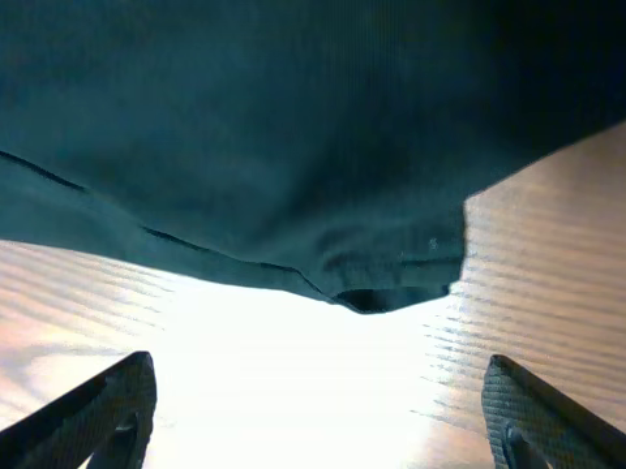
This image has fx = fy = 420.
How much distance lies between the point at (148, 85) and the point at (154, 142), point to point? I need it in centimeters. About 1.9 cm apart.
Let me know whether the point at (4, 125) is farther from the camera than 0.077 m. Yes.
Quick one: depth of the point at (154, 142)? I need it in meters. Looks like 0.148 m.
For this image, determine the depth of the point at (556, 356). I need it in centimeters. Looks like 15.3 cm.
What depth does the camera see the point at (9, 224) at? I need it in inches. Its depth is about 7.4 in.
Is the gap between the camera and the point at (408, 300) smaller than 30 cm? Yes.
